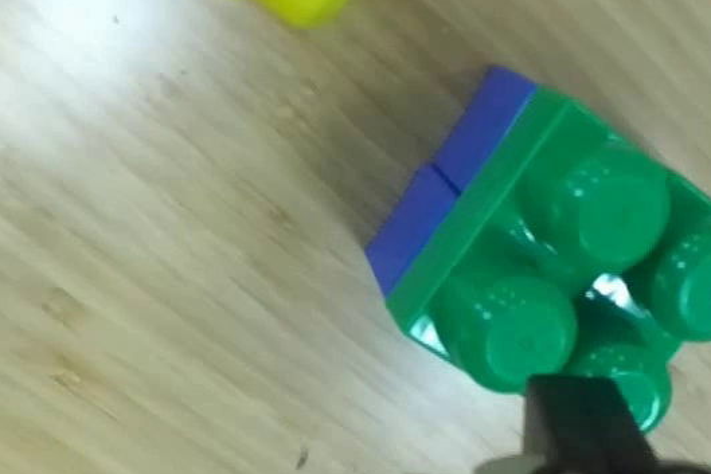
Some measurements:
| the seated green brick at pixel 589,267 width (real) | 6.1 cm |
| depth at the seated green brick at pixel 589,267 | 20.5 cm |
